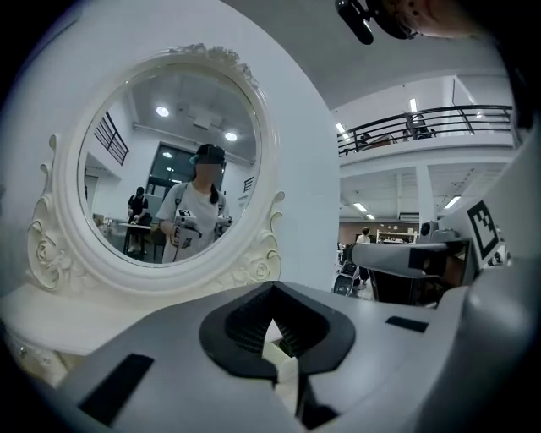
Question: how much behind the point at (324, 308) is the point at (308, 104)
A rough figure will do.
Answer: 0.51 m

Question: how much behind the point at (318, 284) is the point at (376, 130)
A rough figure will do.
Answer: 1.62 m

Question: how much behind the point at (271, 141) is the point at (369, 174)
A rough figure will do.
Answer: 1.95 m

